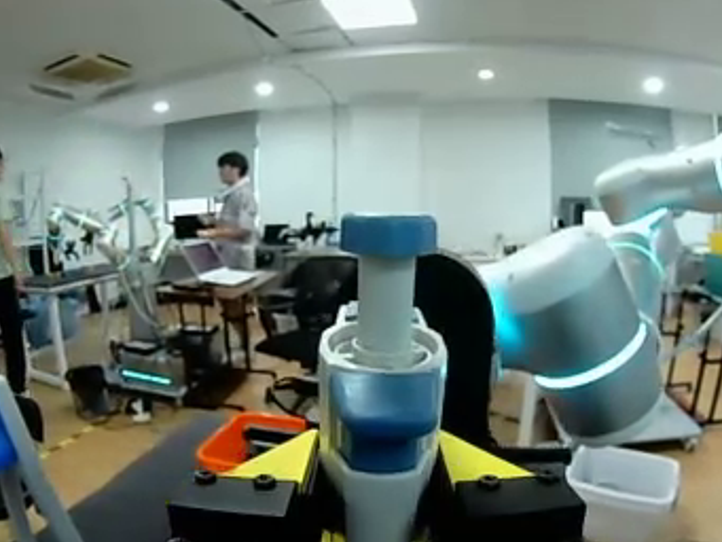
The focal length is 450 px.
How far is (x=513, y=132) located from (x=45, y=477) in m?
5.430

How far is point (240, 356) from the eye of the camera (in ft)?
11.093

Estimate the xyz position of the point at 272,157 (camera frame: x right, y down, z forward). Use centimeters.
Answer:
(-116.0, -147.0, 565.1)

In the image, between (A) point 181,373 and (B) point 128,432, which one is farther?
(A) point 181,373

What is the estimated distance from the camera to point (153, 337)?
280.0 cm

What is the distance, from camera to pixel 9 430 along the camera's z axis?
284 mm

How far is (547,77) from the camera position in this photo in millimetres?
4050

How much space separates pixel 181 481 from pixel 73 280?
279.4cm

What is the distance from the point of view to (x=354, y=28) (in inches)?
127.29

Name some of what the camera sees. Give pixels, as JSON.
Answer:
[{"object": "pipette", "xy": [373, 437]}]

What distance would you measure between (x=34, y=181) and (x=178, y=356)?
3394 mm

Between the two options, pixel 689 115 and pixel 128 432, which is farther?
pixel 689 115

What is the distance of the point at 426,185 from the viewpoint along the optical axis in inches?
206.28

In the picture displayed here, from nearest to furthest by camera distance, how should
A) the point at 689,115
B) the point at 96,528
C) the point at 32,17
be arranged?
the point at 96,528 → the point at 32,17 → the point at 689,115

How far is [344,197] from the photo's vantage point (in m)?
5.359

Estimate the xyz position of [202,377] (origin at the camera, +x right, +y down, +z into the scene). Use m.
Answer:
(-1.018, 0.685, 2.703)

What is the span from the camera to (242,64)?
3.833m

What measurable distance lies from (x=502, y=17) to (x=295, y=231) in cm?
300.2
